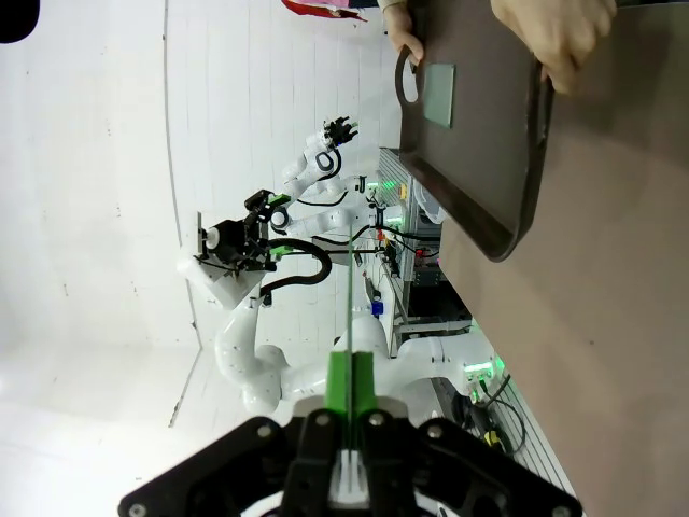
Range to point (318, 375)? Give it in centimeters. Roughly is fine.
104 cm
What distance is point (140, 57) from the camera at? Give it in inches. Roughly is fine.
97 in
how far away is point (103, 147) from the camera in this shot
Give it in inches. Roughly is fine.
109 in
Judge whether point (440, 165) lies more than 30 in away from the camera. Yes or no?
no
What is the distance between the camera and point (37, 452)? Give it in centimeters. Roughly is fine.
243 cm
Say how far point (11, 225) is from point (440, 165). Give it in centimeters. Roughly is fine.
441 cm
